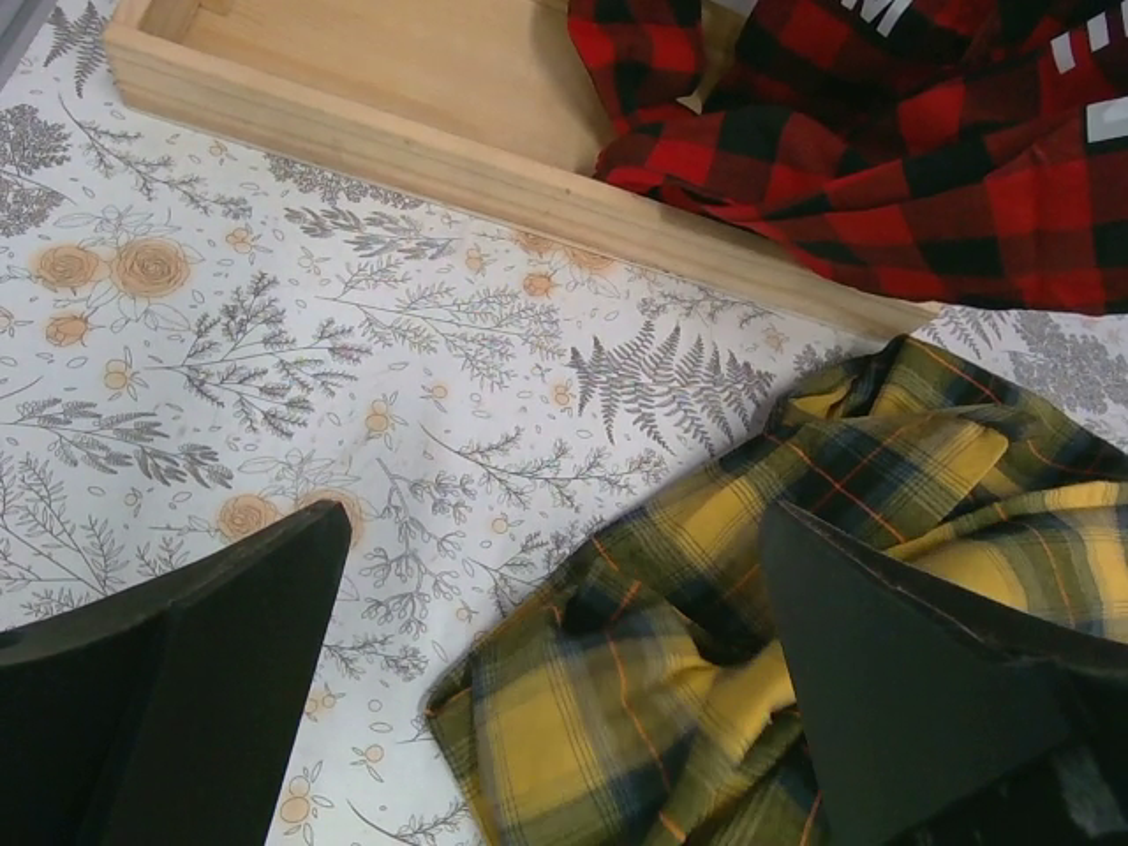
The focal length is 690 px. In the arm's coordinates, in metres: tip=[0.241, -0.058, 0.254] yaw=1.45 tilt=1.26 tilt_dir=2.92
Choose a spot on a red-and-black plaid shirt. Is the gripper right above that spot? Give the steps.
Red-and-black plaid shirt: pixel (887, 171)
Spot straight below the gripper: (420, 624)
Gap right in the image ≈ 0.185 m
Gap up in the image ≈ 0.200 m
Image right, in the arm's axes = (cos(yaw), sin(yaw)) = (cos(1.45), sin(1.45)) = (0.121, 0.993)
Image up, in the arm's axes = (-sin(yaw), cos(yaw)) = (-0.993, 0.121)
Move = gap right × image right + gap up × image up = 0.185 × (0.121, 0.993) + 0.200 × (-0.993, 0.121) = (-0.176, 0.208) m
Target = tip + move = (0.241, -0.058) + (-0.176, 0.208) = (0.065, 0.150) m
Length of the move = √((-0.176)² + 0.208²) = 0.272 m
Lined up (within 0.02 m)? 0.272 ≥ 0.02, so no
